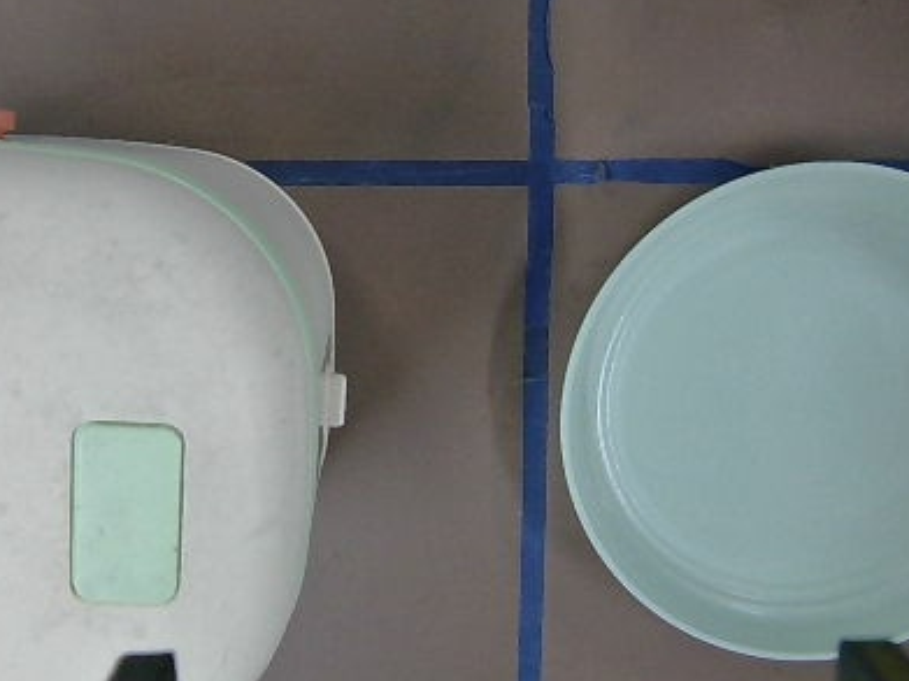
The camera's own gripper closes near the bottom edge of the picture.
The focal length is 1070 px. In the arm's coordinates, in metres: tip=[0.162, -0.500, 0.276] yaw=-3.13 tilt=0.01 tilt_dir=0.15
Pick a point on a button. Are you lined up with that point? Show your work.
Button: at (129, 466)
Spot straight below the gripper: (461, 356)
Gap right in the image ~ -0.082 m
Gap up in the image ~ 0.006 m (measured parallel to the ground, though from here the point appears below the landing spot)
Image right, in the arm's axes = (cos(yaw), sin(yaw)) = (cos(-3.13), sin(-3.13)) = (-1.000, -0.012)
Image up, in the arm's axes = (-sin(yaw), cos(yaw)) = (0.012, -1.000)
Move = gap right * image right + gap up * image up = -0.082 * (-1.000, -0.012) + 0.006 * (0.012, -1.000) = (0.082, -0.005) m
Goal = tip + move = (0.162, -0.500) + (0.082, -0.005) = (0.244, -0.505) m
Distance to move = sqrt(0.082**2 + (-0.005)**2) = 0.082 m
Lined up (within 0.02 m)? 0.082 >= 0.02, so no
